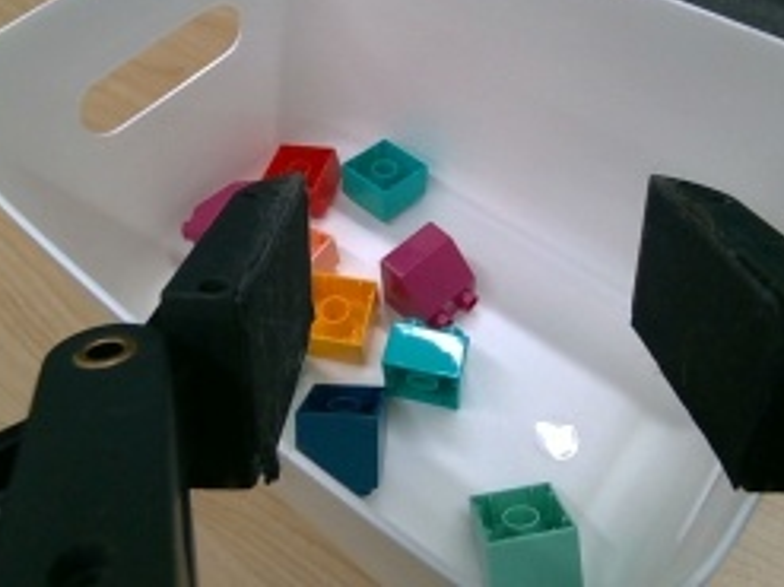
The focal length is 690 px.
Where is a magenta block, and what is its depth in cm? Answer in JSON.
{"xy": [430, 271], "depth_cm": 29.9}
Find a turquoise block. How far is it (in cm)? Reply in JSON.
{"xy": [426, 360], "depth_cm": 27.0}
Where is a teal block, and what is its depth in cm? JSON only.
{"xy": [385, 176], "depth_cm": 34.9}
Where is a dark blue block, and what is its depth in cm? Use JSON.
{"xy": [344, 433], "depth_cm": 25.7}
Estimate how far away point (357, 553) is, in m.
0.225
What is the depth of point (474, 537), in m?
0.256
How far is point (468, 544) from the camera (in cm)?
25.6
